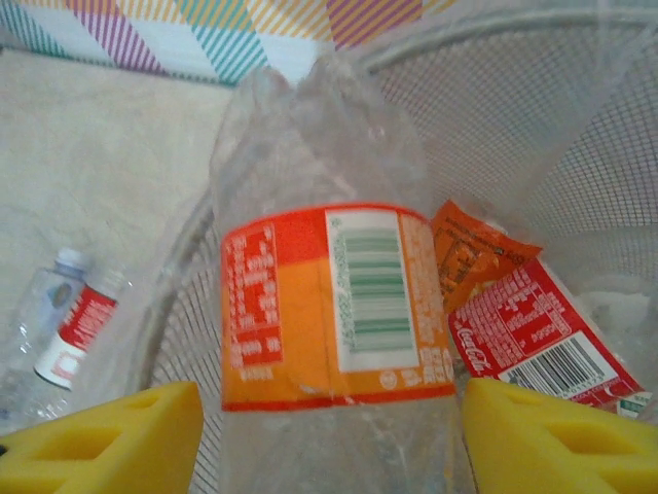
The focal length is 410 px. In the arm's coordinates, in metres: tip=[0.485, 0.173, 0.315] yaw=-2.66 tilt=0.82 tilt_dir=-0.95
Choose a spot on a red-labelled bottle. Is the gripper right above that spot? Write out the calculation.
Red-labelled bottle: at (535, 345)
Going straight down, the gripper lands at: (330, 400)
Gap right in the picture ≈ 0.067 m
Gap up in the picture ≈ 0.018 m
Picture right, in the arm's axes = (cos(yaw), sin(yaw)) = (cos(-2.66), sin(-2.66)) = (-0.886, -0.463)
Picture up, in the arm's axes = (-sin(yaw), cos(yaw)) = (0.463, -0.886)
Move = gap right × picture right + gap up × picture up = 0.067 × (-0.886, -0.463) + 0.018 × (0.463, -0.886) = (-0.051, -0.047) m
Target = tip + move = (0.485, 0.173) + (-0.051, -0.047) = (0.434, 0.126) m
Length of the move = √((-0.051)² + (-0.047)²) = 0.069 m
Lined up (within 0.02 m)? 0.069 ≥ 0.02, so no
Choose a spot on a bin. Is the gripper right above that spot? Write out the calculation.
Bin: at (581, 154)
Going straight down, the gripper lands at: (330, 400)
Gap right in the picture ≈ 0.108 m
Gap up in the picture ≈ 0.106 m
Picture right, in the arm's axes = (cos(yaw), sin(yaw)) = (cos(-2.66), sin(-2.66)) = (-0.886, -0.463)
Picture up, in the arm's axes = (-sin(yaw), cos(yaw)) = (0.463, -0.886)
Move = gap right × picture right + gap up × picture up = 0.108 × (-0.886, -0.463) + 0.106 × (0.463, -0.886) = (-0.047, -0.144) m
Target = tip + move = (0.485, 0.173) + (-0.047, -0.144) = (0.438, 0.029) m
Length of the move = √((-0.047)² + (-0.144)²) = 0.151 m
Lined up (within 0.02 m)? 0.151 ≥ 0.02, so no
